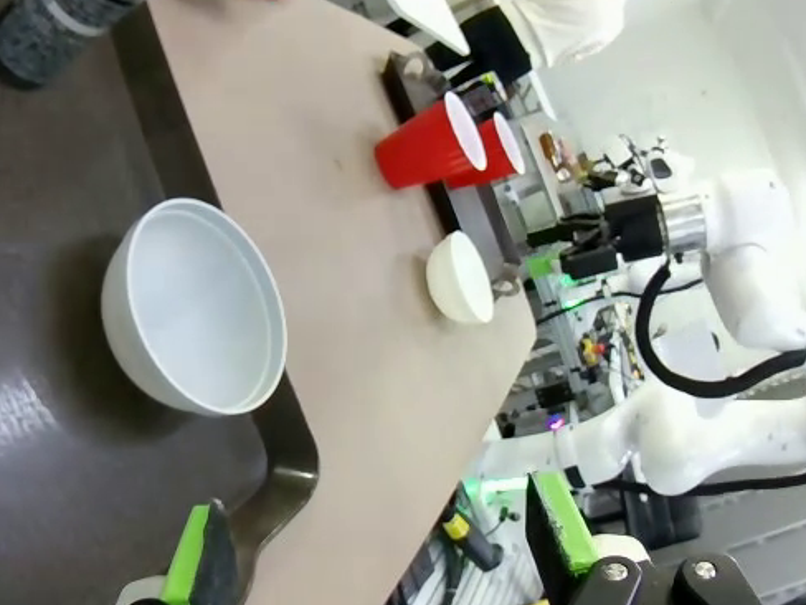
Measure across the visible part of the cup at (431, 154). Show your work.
Physical span ≈ 8.0 cm
Edges: (413, 117), (444, 179)
Apparent span = √((444 - 413)² + (179 - 117)²) = 69 px
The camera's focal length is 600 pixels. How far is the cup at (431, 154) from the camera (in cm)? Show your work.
Distance from the camera = focal length · physical span / apparent span = 600 · 8.0 / 69 = 69.6 cm
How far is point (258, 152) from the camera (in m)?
0.48
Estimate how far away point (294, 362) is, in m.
0.43
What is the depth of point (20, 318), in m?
0.25
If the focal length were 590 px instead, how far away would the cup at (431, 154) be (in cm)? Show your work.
Distance from the camera = focal length · physical span / apparent span = 590 · 8.0 / 69 = 68.4 cm
